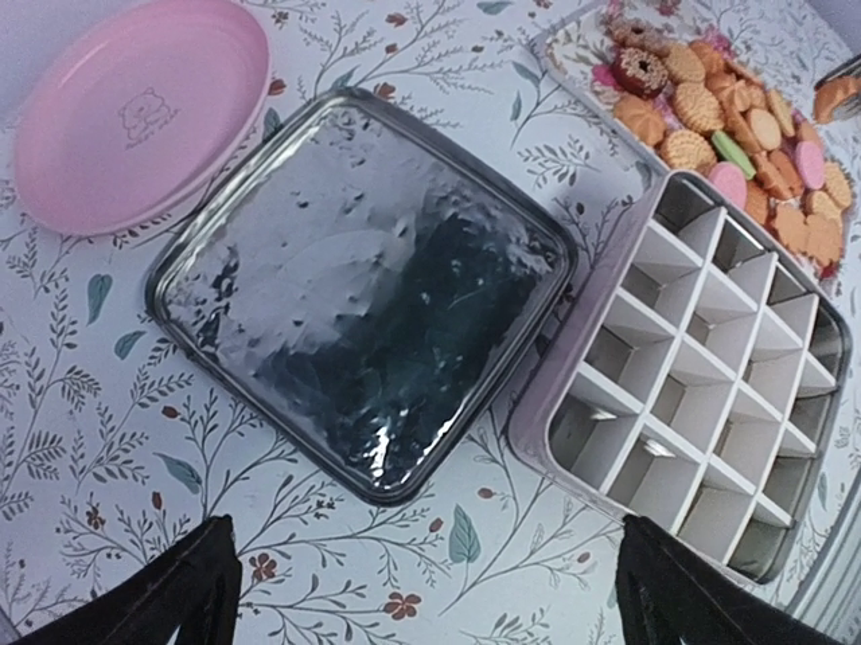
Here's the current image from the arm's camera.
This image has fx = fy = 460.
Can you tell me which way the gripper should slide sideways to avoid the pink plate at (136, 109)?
Right.

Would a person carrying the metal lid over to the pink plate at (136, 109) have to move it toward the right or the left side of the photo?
Left.

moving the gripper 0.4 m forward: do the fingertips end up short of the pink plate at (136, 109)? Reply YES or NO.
NO.

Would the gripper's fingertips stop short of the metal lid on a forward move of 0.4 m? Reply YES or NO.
NO.

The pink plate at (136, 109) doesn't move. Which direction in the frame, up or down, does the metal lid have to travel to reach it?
Up.

